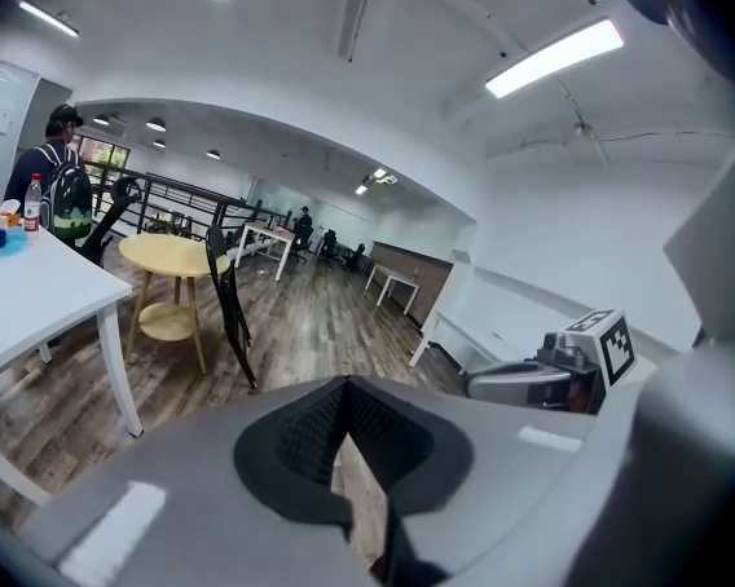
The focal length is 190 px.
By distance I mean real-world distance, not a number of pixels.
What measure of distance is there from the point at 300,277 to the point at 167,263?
320.0 cm

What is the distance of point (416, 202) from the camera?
212.28 inches

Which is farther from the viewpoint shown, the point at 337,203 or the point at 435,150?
the point at 337,203

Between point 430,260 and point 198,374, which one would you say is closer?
point 198,374

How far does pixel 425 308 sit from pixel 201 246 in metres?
3.710

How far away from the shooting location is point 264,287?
8.267ft

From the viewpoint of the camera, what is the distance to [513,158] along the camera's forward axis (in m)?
2.225

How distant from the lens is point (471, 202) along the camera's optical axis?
2640mm

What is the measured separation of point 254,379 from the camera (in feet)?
3.428

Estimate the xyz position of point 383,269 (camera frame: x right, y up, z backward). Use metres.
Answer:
(0.397, 0.583, -4.725)

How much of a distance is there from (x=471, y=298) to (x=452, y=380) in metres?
1.287

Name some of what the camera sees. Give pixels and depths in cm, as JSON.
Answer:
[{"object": "chair", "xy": [229, 304], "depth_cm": 81.3}]

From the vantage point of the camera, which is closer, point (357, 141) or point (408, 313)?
point (357, 141)

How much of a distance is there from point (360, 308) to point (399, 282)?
1993mm

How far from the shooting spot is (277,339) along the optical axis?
1.656 metres

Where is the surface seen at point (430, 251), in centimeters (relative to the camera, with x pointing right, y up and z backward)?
(138.6, 91.2, -415.9)

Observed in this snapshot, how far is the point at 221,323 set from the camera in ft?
4.711

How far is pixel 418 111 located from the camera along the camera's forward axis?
209.1 centimetres
